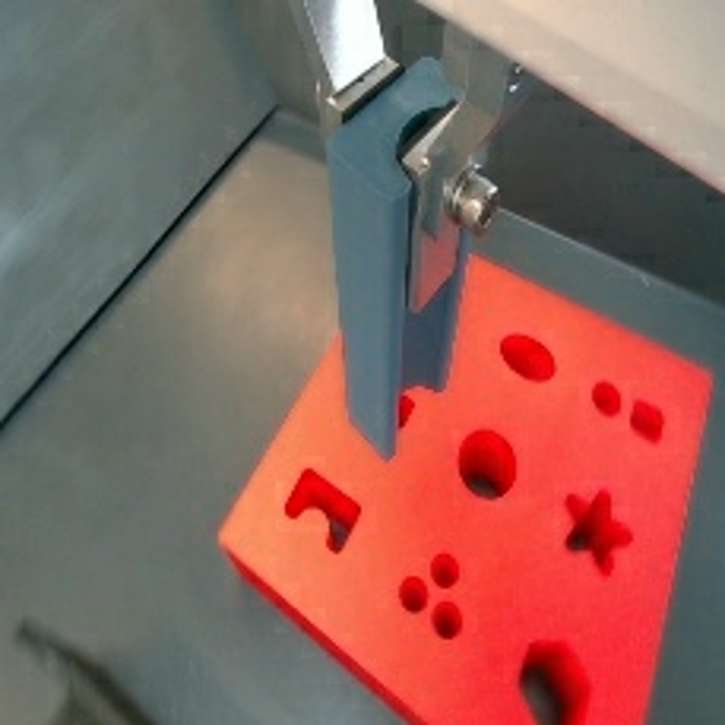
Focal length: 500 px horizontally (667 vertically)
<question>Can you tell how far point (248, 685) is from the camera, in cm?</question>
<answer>Looks like 30.2 centimetres.</answer>
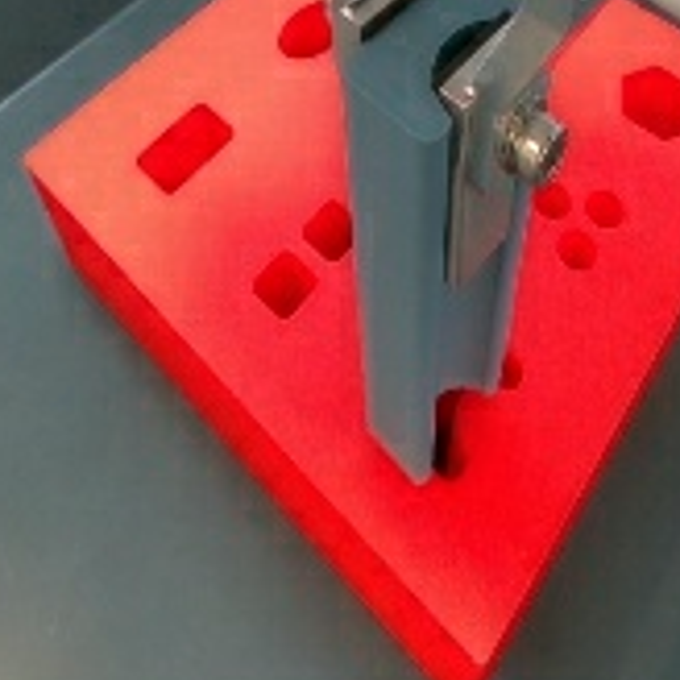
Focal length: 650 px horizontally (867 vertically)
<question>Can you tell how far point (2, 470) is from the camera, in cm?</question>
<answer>Looks like 26.2 centimetres.</answer>
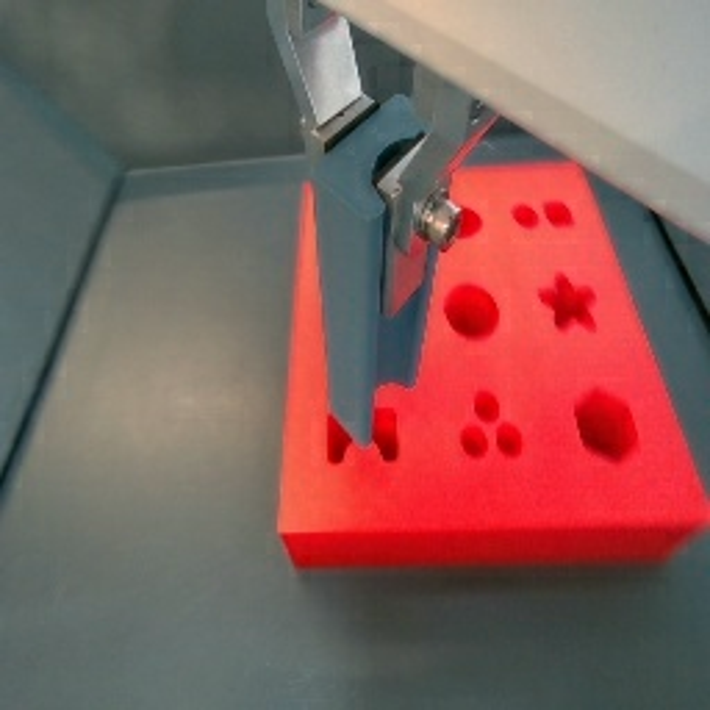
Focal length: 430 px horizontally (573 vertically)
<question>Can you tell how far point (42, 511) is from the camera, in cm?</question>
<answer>Looks like 30.3 centimetres.</answer>
